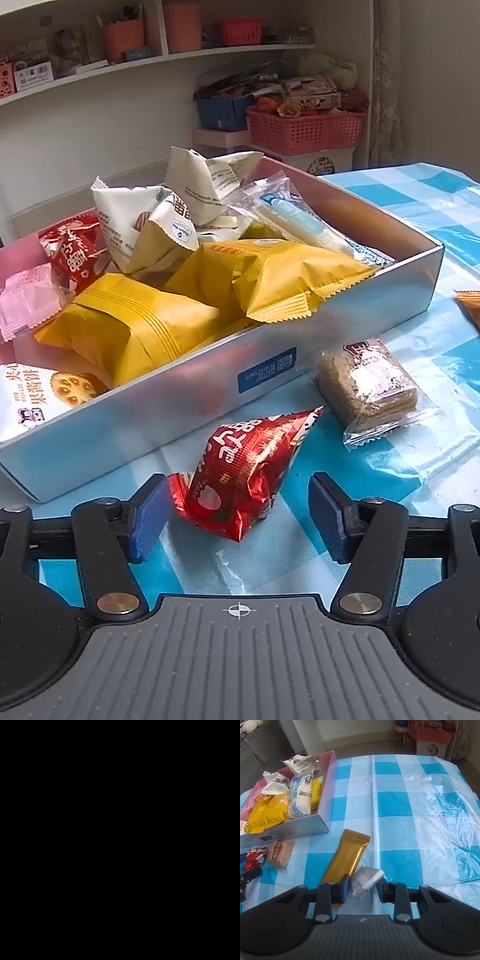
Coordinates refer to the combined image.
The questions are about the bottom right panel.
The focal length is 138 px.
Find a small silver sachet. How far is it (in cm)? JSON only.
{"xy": [366, 879], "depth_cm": 12.9}
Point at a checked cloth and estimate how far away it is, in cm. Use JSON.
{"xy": [400, 808], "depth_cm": 21.3}
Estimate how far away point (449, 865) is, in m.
0.163
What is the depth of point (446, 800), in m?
0.210
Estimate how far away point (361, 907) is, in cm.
15.9
